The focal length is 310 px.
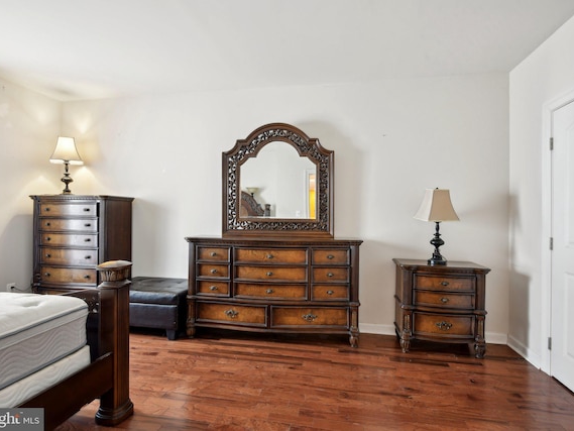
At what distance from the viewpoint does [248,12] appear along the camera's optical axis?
214cm

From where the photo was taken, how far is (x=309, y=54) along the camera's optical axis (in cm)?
268

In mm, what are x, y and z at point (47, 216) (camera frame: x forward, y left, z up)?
(3380, 2562, -11)

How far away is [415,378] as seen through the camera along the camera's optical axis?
225cm

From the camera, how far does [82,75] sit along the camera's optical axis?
321 cm

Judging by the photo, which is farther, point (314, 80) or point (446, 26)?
point (314, 80)

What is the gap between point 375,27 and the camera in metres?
2.27

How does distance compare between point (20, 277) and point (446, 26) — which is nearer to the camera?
point (446, 26)

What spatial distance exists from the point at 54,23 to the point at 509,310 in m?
4.54

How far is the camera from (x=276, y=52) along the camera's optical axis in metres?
2.68

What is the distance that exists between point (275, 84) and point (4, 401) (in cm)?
315

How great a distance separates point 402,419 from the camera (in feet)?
5.82

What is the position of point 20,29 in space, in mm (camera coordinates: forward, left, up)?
(2423, 2040, 1425)

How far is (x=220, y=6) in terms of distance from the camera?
2.09 metres

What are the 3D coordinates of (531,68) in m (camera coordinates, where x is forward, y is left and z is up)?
(2.57, -2.10, 1.27)

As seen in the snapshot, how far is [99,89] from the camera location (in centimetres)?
356

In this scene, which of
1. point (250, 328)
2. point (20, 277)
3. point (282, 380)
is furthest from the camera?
point (20, 277)

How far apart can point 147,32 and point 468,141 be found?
302cm

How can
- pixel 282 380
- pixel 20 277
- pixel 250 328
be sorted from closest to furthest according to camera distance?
pixel 282 380 → pixel 250 328 → pixel 20 277

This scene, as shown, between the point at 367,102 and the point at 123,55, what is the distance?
7.71ft

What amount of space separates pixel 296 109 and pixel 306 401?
2719 millimetres

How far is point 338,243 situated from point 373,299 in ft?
2.74
